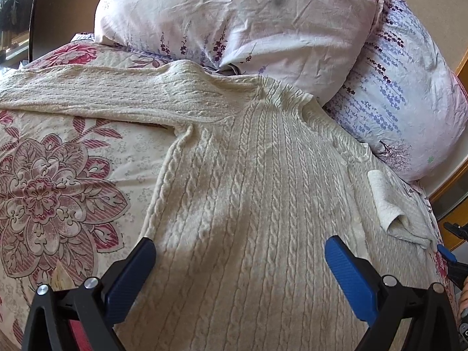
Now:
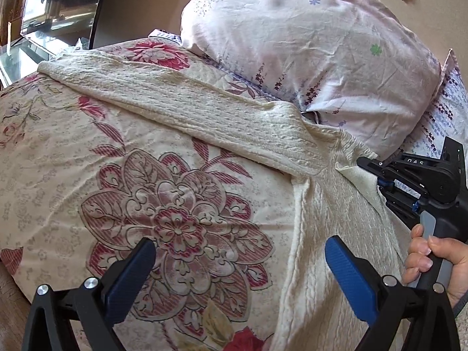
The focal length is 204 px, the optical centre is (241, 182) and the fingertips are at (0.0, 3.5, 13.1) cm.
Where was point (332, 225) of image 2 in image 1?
[225, 172]
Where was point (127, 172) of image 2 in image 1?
[16, 158]
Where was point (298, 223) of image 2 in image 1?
[162, 174]
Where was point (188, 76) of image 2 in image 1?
[88, 66]
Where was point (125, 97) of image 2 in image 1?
[27, 100]
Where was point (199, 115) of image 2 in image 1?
[84, 96]
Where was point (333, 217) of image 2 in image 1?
[228, 163]
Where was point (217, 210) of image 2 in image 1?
[75, 173]
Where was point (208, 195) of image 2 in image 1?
[70, 162]
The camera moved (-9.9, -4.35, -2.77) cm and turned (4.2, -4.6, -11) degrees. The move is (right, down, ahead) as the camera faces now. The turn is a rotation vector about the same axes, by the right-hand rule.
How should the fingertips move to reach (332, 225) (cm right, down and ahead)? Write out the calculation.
Match in image 1: (225, 172)
Lens distortion: too large to triangulate
Depth: about 20.5 cm
Right of the camera: about 10.1 cm
Down from the camera: about 4.7 cm
From the fingertips = (right, down, depth) - fingertips = (10.1, 4.7, 20.5) - (0.0, 3.5, 13.1) = (10.1, 1.2, 7.4) cm
Between the fingers? no
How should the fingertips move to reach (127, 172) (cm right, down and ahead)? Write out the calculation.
Match in image 1: (16, 158)
Lens distortion: too large to triangulate
Depth: about 14.0 cm
Right of the camera: about -8.8 cm
Down from the camera: about -0.8 cm
From the fingertips = (right, down, depth) - fingertips = (-8.8, -0.8, 14.0) - (0.0, 3.5, 13.1) = (-8.8, -4.3, 0.9) cm
Between the fingers? no
